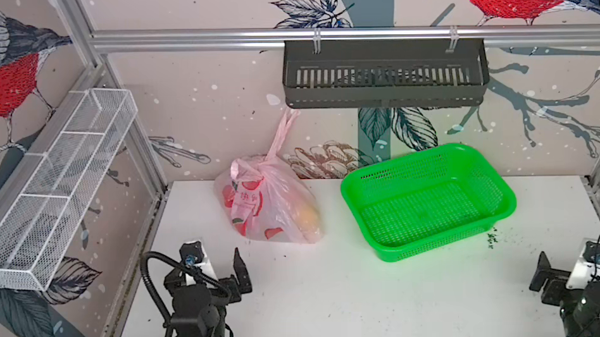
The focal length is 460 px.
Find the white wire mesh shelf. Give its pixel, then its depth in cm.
(97, 119), 94.7 cm
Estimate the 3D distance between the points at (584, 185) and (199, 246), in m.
1.023
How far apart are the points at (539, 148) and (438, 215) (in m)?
0.335
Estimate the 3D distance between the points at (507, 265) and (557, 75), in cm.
45.6
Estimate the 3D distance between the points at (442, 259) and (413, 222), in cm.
12.5
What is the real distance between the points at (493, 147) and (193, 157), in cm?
79.9
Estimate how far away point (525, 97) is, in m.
1.117
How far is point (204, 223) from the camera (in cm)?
117.9
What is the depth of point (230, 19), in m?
0.954
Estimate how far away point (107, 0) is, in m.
0.929
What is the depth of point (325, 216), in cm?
116.2
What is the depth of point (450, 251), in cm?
110.4
